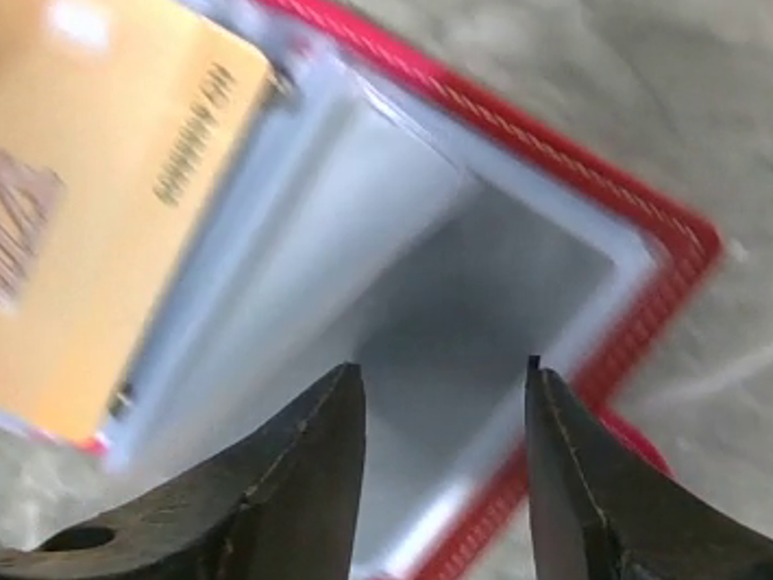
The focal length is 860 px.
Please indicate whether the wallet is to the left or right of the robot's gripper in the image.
Left
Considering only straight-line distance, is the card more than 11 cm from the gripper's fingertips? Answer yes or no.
No
